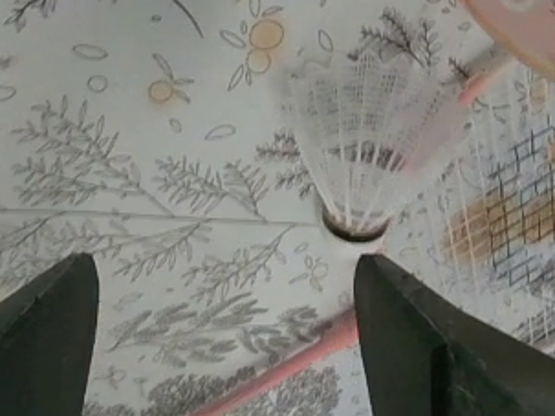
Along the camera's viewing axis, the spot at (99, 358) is 11.5 in out.
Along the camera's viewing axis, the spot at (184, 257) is 11.2 in out.
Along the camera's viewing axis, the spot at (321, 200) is 11.8 in out.
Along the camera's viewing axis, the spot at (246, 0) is 9.5 in out.
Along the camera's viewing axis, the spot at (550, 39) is 8.9 in out.
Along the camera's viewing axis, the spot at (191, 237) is 11.1 in out.
